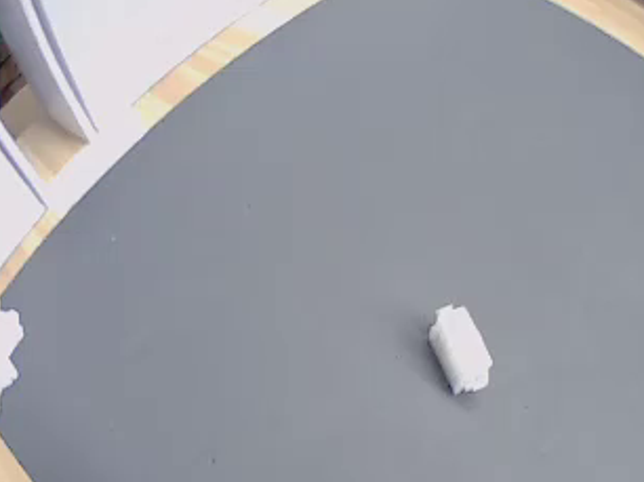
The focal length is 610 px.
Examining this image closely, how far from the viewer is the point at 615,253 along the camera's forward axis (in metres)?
0.232

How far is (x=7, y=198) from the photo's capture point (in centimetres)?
23.6

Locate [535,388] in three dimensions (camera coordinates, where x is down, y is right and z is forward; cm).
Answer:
(5.3, 7.9, 20.7)

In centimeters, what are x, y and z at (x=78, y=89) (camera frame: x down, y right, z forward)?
(-8.2, -12.0, 24.9)

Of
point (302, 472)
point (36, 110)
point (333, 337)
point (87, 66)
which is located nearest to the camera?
point (302, 472)

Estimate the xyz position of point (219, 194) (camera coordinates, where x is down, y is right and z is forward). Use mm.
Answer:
(-22, -45, 258)

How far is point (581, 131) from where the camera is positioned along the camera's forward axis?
26.6 cm

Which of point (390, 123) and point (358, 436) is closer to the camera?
point (358, 436)

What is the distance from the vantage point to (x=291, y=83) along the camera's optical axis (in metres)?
0.289

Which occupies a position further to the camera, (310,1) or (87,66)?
(310,1)

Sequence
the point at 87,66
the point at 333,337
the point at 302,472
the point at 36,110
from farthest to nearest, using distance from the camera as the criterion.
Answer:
the point at 36,110 > the point at 87,66 > the point at 333,337 > the point at 302,472

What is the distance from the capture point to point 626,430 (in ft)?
0.640

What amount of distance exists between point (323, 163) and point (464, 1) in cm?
15.8

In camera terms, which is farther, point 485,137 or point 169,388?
point 485,137

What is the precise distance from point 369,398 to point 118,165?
167 mm

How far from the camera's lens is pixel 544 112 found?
0.272m

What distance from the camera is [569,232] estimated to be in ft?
0.781

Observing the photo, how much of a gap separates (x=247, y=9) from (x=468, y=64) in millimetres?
135

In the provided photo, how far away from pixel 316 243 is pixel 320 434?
0.252 ft

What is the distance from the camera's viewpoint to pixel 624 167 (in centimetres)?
25.5

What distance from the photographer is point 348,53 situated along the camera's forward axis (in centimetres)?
29.7

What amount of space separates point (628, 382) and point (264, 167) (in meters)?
0.179

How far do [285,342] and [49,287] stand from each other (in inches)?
4.64
